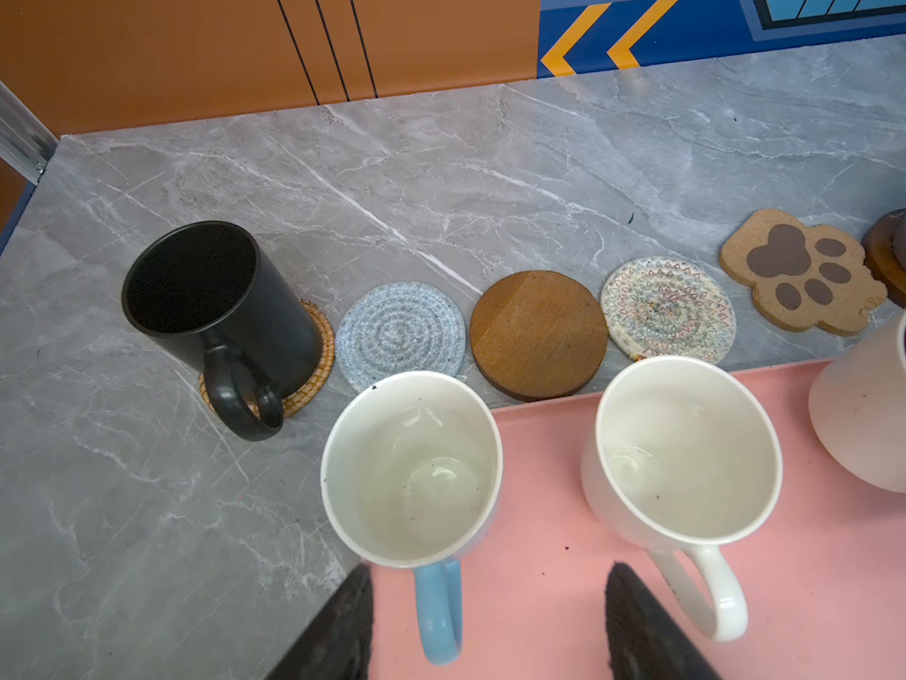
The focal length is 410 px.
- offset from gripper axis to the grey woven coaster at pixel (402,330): 0.069 metres to the left; 0.045 metres down
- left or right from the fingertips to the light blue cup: left
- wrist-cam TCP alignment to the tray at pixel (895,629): 0.236 metres to the right; 0.150 metres down
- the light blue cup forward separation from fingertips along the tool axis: 0.151 metres
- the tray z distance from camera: 0.236 metres
